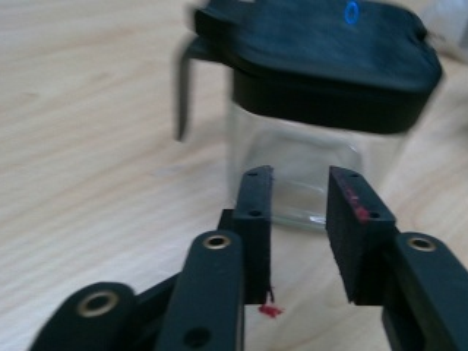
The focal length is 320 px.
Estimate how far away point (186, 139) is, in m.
0.199
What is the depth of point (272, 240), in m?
0.156
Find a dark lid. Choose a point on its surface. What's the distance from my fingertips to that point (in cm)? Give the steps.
Where the fingertips would meet: at (296, 196), depth: about 11.4 cm
Dark lid: at (332, 62), depth: about 10.5 cm
Ahead = object depth - fingertip depth = 10.5 - 11.4 = -0.9 cm
Right of the fingertips: about 1.1 cm
Down from the fingertips: about -4.5 cm
Straight-line distance = sqrt(ahead^2 + right^2 + down^2) = sqrt((-0.9)^2 + 1.1^2 + (-4.5)^2) = 4.7 cm
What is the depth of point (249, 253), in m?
0.076
